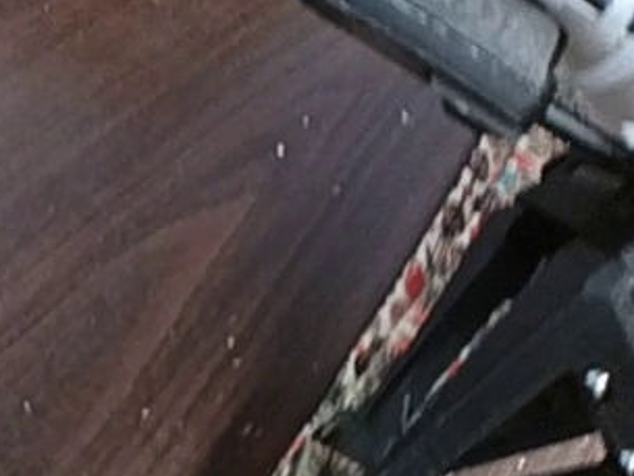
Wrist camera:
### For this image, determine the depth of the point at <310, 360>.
Approximately 21.8 cm.

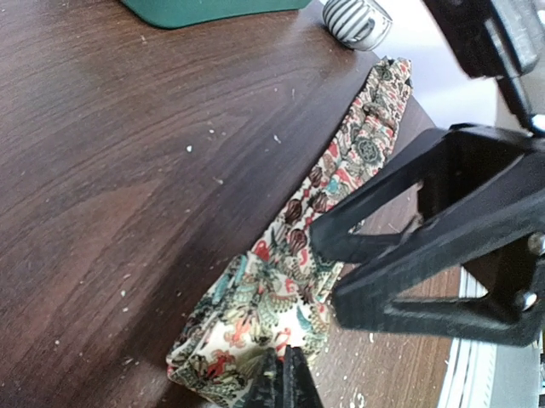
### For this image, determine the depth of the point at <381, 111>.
Approximately 28.2 cm.

